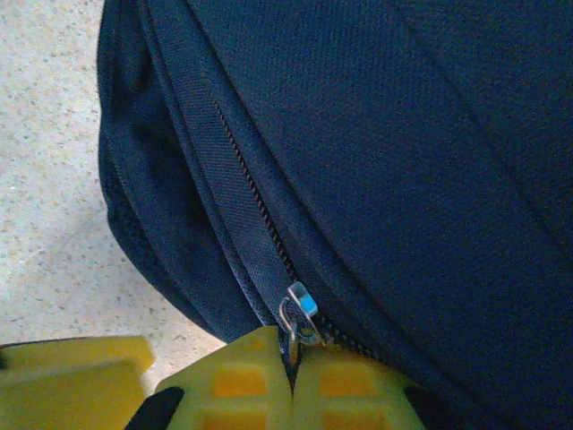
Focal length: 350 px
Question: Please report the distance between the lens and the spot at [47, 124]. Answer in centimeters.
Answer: 25.3 cm from the camera.

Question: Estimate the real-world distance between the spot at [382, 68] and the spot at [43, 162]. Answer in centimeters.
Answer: ~27.7 cm

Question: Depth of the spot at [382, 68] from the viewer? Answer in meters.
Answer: I'd estimate 0.060 m.

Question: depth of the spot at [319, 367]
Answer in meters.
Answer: Depth: 0.070 m.

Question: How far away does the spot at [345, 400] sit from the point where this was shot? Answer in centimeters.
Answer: Maybe 5.9 cm.

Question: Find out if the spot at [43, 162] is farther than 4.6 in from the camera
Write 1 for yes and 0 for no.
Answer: 1

